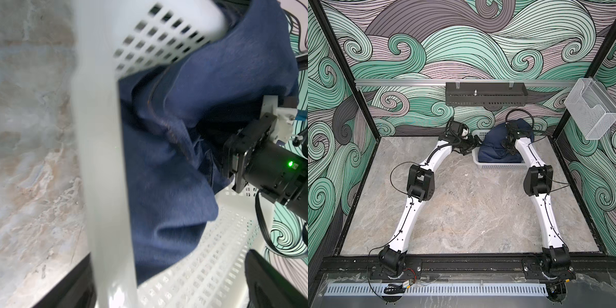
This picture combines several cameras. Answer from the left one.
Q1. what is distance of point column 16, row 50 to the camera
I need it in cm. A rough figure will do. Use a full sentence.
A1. Seen from the camera, point column 16, row 50 lies at a depth of 13 centimetres.

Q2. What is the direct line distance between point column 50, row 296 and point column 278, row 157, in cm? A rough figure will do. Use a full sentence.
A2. The real-world distance between point column 50, row 296 and point column 278, row 157 is approximately 21 centimetres.

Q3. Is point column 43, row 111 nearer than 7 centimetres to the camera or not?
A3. no

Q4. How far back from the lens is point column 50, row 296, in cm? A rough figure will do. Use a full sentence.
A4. The distance between the lens and point column 50, row 296 is 7 centimetres.

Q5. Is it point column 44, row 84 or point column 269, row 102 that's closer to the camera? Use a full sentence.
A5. Between point column 44, row 84 and point column 269, row 102, the lens is nearest to point column 44, row 84.

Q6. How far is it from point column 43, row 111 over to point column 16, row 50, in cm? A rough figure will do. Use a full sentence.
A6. Taking depth into account, point column 43, row 111 and point column 16, row 50 are 4 centimetres apart.

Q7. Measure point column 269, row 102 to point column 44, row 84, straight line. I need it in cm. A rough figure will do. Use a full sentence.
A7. Going straight from point column 269, row 102 to point column 44, row 84 covers 23 centimetres.

